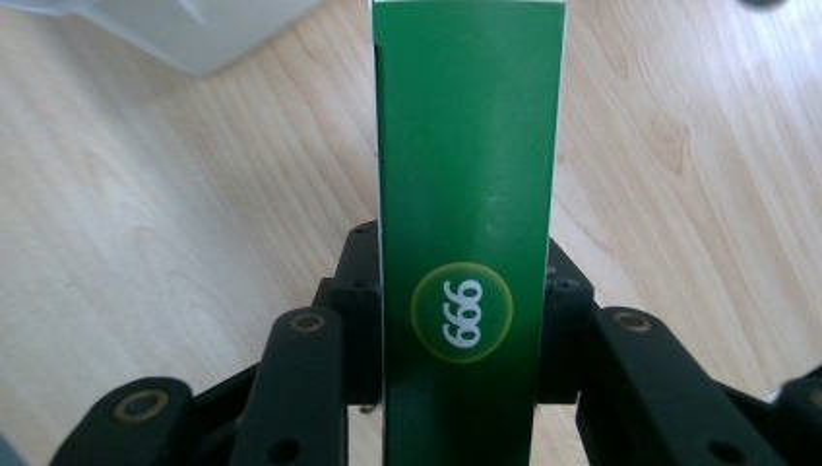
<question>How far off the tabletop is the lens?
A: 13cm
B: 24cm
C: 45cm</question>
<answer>B</answer>
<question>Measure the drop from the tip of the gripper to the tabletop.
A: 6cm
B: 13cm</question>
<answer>B</answer>
